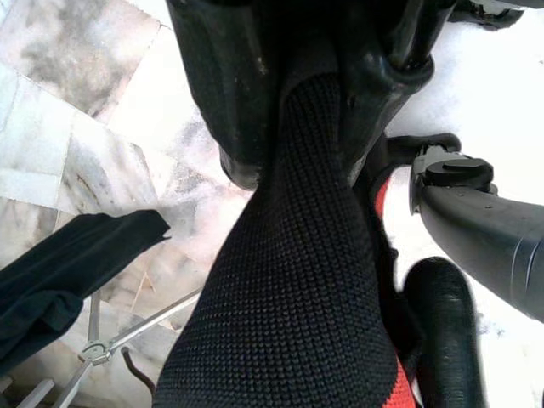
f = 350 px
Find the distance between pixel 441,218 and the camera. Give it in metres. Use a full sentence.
Measured from the camera, pixel 441,218 is 0.326 m away.
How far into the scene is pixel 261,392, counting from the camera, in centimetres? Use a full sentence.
Seen from the camera, pixel 261,392 lies at a depth of 5.6 cm.
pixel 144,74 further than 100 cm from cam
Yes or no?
no
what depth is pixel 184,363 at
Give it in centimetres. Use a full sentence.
Relative to the camera, pixel 184,363 sits at a depth of 6.4 cm.
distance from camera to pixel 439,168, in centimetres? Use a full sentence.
In this image, the depth of pixel 439,168 is roughly 39.0 cm.
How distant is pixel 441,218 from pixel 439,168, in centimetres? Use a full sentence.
Going straight from pixel 439,168 to pixel 441,218 covers 8.7 cm.
